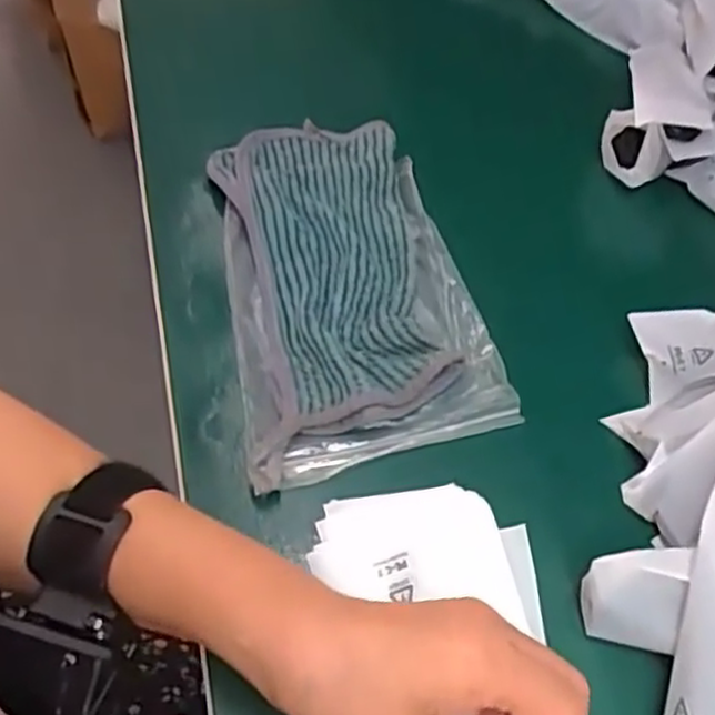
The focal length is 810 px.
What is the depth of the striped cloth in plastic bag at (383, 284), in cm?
47.7
